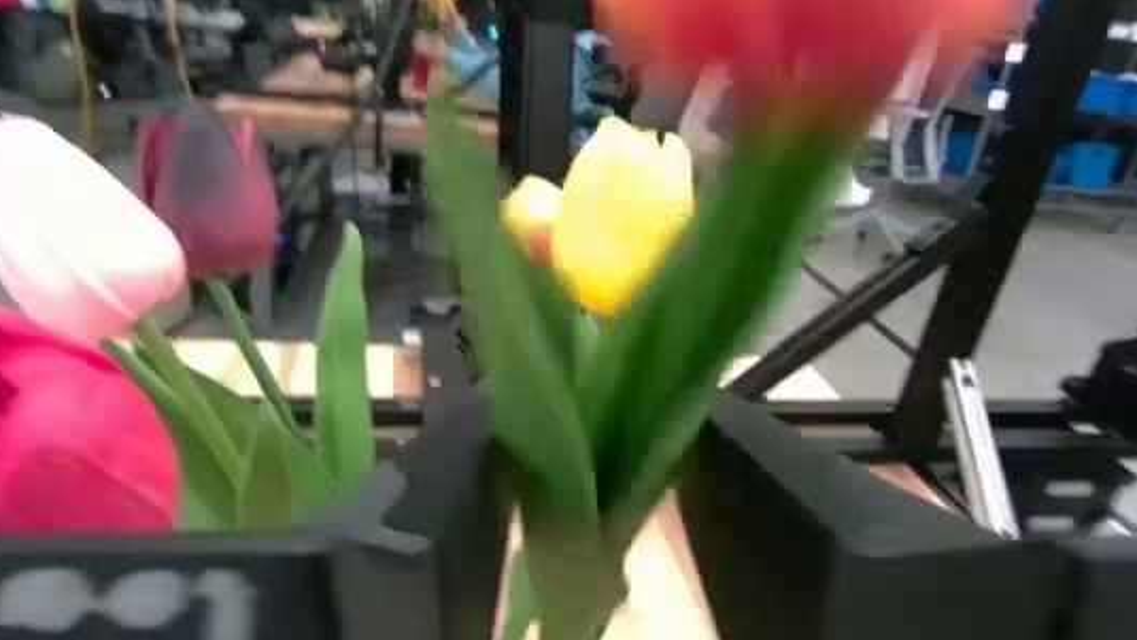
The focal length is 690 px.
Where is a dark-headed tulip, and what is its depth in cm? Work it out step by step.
Pixel: (205, 183)
Opposite edges: (182, 107), (232, 272)
Size in the image = √((232 - 182)² + (272 - 107)²) = 172 px
Real size ≈ 4.6 cm
Depth = focal length · real size / size in the image = 690 · 4.6 / 172 = 18.5 cm
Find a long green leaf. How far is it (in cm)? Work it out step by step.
Pixel: (672, 339)
Opposite edges: (653, 281), (749, 339)
Size in the image = √((749 - 653)² + (339 - 281)²) = 112 px
Real size ≈ 1.3 cm
Depth = focal length · real size / size in the image = 690 · 1.3 / 112 = 8.0 cm
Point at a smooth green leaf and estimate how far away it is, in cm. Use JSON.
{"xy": [343, 424], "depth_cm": 19.6}
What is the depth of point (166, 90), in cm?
416.0
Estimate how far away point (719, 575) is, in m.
0.085
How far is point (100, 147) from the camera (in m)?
3.684
